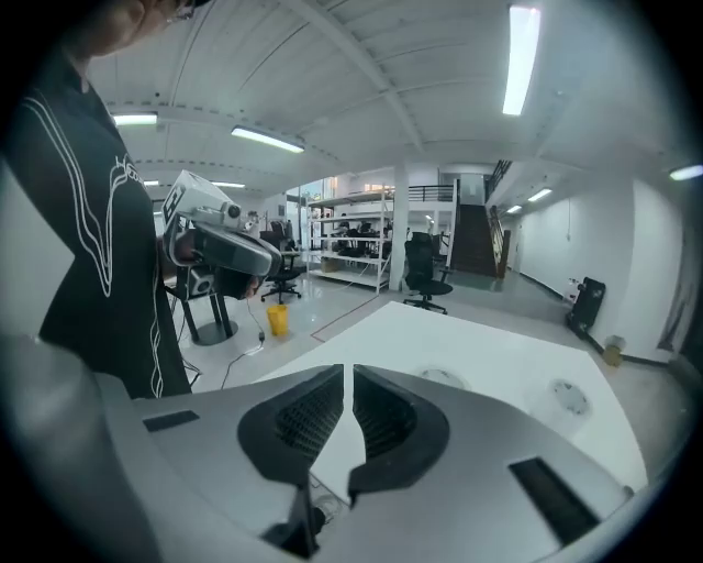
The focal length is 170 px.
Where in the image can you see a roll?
(444, 376)

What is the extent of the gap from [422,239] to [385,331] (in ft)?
6.860

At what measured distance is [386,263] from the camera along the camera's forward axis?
3110 millimetres

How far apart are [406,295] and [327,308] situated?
1496mm

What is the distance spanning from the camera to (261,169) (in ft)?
10.746

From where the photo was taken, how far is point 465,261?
14.085 ft

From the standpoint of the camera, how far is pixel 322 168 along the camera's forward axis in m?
3.465

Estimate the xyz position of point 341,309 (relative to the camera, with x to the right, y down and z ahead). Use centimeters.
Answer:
(-12.8, 37.7, 232.8)

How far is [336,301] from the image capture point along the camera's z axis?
2.587m

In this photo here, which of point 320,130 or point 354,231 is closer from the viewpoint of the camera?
point 320,130

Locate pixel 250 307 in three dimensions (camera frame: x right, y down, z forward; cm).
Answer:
(-147.6, 36.2, 224.4)

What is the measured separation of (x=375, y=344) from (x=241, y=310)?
2.394m

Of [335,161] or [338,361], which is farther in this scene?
[335,161]

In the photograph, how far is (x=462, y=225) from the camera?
4.340 meters

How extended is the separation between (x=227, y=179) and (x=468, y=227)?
273.95 inches

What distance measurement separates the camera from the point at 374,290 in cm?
309.9

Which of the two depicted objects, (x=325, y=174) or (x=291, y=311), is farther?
(x=325, y=174)

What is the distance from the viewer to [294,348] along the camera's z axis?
152.3 cm
